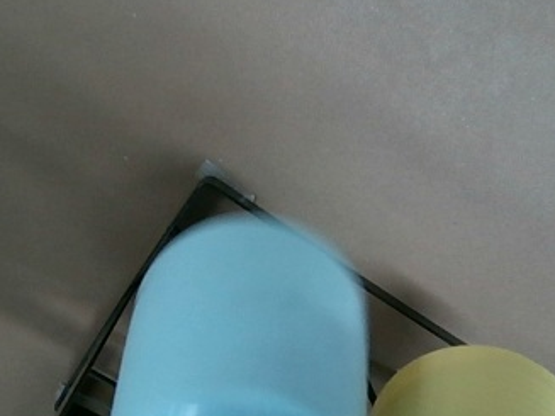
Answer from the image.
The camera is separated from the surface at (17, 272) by 293 mm.
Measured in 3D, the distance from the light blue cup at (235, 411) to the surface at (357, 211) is 167 mm.
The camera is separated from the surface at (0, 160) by 281 mm.
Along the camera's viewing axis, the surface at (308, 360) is 155 mm out.
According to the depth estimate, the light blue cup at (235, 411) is 136 mm from the camera.
